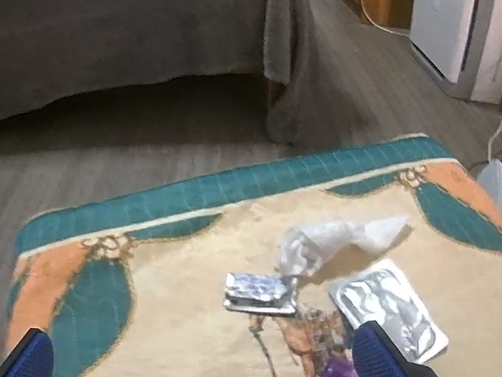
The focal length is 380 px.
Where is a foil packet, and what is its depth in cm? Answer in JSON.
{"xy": [256, 294], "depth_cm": 29.2}
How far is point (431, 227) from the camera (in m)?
0.323
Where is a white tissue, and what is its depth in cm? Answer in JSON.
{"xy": [307, 247], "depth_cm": 30.3}
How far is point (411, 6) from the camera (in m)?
1.256
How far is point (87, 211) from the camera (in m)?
0.369
